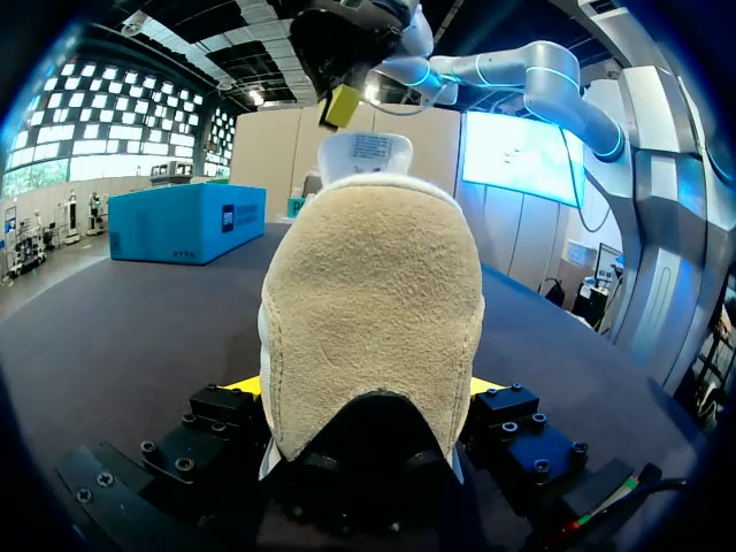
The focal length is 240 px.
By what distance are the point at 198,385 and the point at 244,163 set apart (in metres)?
2.807

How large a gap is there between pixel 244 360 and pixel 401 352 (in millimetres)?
144

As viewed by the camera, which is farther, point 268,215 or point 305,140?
point 268,215

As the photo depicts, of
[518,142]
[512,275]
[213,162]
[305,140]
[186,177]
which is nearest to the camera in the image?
[518,142]

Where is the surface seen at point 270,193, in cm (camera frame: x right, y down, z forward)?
(-101.2, -93.6, 233.2)

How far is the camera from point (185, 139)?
3.791 metres

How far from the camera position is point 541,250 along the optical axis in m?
2.174

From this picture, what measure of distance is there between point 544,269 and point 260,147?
11.322ft

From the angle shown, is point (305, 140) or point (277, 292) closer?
point (277, 292)

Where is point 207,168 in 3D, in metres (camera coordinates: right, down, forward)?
(-3.918, -2.803, 4.605)

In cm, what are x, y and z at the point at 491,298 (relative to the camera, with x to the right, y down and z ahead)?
(20.4, 2.7, 35.7)

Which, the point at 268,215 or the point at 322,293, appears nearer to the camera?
the point at 322,293

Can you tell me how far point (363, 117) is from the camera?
1948mm

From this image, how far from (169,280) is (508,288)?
59.2 cm

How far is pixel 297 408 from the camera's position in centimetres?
6.4

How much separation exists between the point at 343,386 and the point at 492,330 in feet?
0.791

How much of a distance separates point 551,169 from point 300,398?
213.4cm

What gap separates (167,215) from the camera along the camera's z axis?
0.309 m

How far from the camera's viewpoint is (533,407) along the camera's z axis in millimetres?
69

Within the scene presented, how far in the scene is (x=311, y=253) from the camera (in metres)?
0.067

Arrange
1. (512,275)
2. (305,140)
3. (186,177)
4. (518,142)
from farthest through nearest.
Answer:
(186,177) → (512,275) → (305,140) → (518,142)

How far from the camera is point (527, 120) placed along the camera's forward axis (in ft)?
4.310

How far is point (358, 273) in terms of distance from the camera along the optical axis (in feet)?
0.218
